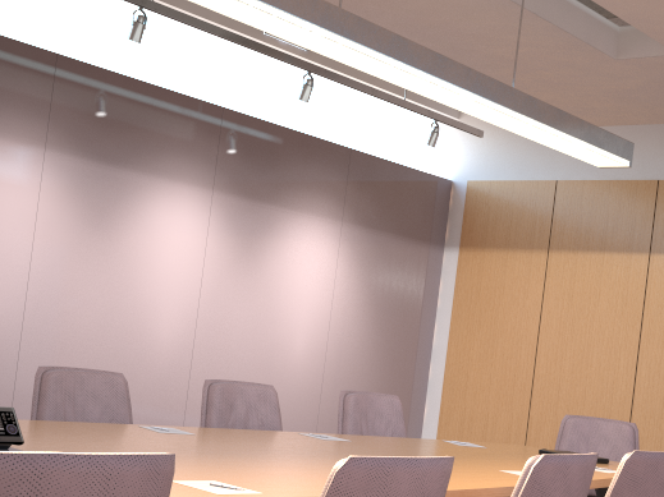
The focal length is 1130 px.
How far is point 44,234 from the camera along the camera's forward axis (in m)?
8.36

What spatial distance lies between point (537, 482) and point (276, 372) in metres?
6.64

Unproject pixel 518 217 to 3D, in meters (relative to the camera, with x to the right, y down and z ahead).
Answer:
(1.84, -0.30, 11.10)

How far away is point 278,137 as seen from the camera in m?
9.97

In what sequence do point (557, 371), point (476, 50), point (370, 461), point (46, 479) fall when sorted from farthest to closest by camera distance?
point (557, 371) > point (476, 50) > point (370, 461) > point (46, 479)

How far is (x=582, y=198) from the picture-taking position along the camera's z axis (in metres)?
10.6

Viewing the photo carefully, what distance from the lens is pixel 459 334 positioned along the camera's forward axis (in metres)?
11.4

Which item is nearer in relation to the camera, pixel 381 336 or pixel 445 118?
pixel 445 118

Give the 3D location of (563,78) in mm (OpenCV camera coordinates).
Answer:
(1494, -1097, 7316)

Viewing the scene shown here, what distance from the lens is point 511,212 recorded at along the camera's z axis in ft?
36.6

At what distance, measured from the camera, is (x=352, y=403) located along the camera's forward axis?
663 centimetres

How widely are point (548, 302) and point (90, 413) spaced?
20.2 feet

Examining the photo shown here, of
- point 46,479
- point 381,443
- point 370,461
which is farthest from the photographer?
point 381,443

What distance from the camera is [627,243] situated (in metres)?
10.2

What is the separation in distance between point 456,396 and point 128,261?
3943 mm

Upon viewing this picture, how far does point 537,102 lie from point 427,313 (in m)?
6.10

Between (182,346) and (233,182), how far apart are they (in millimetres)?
1446

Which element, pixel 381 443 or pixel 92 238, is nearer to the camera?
pixel 381 443

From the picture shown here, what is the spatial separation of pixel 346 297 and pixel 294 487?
7.10m

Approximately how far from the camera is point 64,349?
8.50 meters

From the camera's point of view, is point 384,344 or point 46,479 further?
point 384,344

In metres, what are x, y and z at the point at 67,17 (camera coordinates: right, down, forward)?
(-1.97, -1.72, 8.85)

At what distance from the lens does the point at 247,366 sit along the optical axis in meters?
9.79
